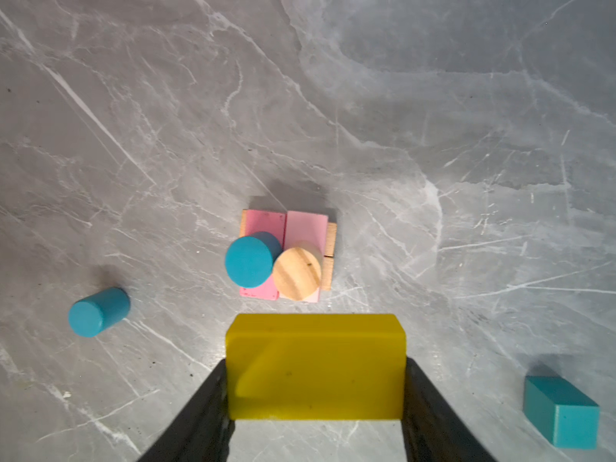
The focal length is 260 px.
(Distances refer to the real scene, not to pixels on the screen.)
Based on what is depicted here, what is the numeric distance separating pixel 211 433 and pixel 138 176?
21.3cm

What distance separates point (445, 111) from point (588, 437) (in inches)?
9.44

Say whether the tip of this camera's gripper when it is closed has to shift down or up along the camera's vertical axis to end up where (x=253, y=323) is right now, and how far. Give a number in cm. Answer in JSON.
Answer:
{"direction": "up", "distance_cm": 1.7}

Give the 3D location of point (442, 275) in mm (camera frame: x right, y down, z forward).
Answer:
(109, 34, 206)

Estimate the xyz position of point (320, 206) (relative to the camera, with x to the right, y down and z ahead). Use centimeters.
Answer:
(1.0, -1.9, 21.2)

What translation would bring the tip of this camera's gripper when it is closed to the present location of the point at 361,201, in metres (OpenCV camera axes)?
(0.041, -0.070, 0.112)

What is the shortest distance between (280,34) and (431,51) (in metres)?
0.12

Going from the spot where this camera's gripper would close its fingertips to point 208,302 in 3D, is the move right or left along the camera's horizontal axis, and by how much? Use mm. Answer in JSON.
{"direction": "left", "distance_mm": 88}

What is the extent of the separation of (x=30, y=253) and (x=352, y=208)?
0.956 feet

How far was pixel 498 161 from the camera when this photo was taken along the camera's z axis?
19.4cm

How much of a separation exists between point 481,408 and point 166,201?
31.1cm

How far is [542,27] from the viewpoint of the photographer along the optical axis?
0.18 metres

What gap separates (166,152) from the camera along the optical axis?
0.727 feet

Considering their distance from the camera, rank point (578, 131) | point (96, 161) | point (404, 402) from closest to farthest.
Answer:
point (404, 402), point (578, 131), point (96, 161)

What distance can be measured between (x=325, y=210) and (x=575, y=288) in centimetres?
20.5

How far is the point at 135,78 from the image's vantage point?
0.22 m

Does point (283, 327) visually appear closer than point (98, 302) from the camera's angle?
Yes

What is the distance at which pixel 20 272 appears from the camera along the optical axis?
9.73 inches

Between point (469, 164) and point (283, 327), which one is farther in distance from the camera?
point (469, 164)

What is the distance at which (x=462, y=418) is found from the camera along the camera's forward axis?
0.22 metres

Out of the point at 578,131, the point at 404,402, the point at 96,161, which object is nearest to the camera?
the point at 404,402

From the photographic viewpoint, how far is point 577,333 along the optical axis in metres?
0.20

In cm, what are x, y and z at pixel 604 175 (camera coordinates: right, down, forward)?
(22.5, -4.0, 18.7)

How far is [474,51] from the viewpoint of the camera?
0.619 ft

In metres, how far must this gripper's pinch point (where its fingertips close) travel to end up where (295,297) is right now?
0.06

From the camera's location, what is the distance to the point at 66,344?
249 millimetres
